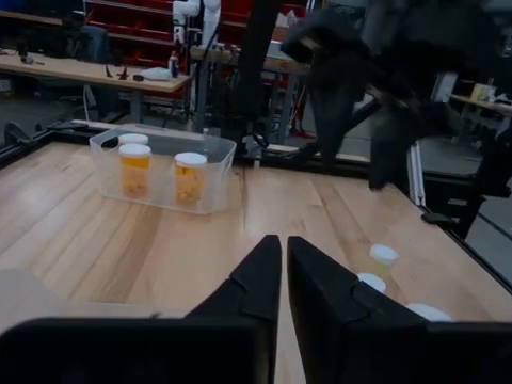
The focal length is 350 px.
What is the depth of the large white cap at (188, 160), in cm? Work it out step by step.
True span ≈ 4.4 cm
Edges: (175, 160), (206, 160)
Span in pixels = 206 - 175 = 31 px
Distance = focal length * true span / span in pixels = 350 * 4.4 / 31 = 49.7 cm
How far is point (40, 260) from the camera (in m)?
0.366
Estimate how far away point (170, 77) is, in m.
2.482
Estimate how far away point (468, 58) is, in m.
0.246
